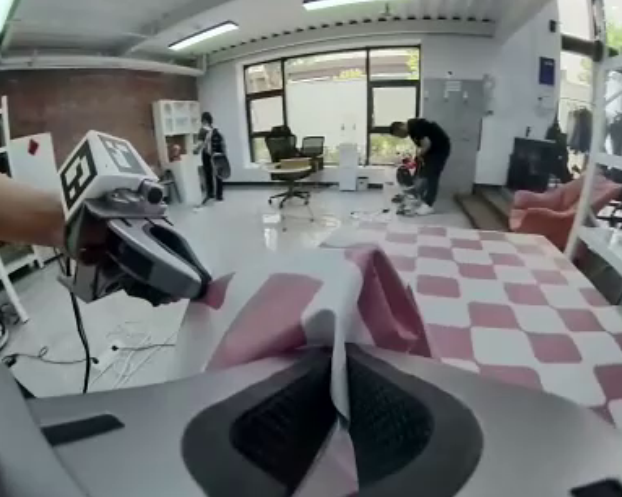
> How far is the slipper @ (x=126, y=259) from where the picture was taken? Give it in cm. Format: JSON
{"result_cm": null}
> What's the z-distance of the surface at (x=296, y=44) from the camera? Give it in cm. Format: JSON
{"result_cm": 353}
> dark-clothed person visible? Format: JSON
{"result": true}
> Quick one: depth of the surface at (x=351, y=111)? Give it in cm. Format: JSON
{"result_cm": 400}
> Where in the image do you see an office chair, and how far from the camera (in cm)? Format: JSON
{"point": [291, 169], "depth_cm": 255}
